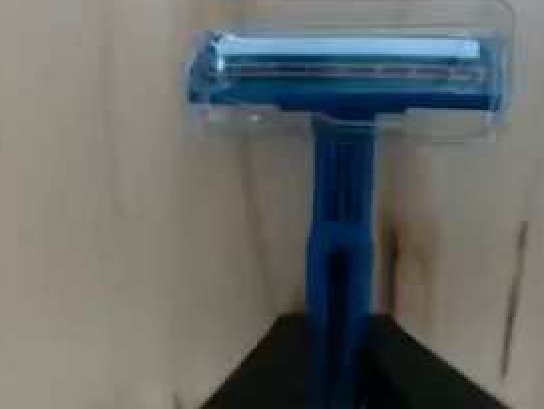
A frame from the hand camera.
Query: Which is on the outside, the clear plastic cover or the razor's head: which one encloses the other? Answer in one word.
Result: Cover
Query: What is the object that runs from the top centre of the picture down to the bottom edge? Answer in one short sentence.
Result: It is a blue disposable razor with a clear cover on its head.
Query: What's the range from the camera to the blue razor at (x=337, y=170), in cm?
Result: The depth is 9.0 cm.
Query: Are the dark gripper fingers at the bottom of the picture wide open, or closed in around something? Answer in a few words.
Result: Closed in around something.
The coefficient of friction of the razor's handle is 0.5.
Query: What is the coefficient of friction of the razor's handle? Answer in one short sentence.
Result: The coefficient of friction of the razor's handle is 0.5.
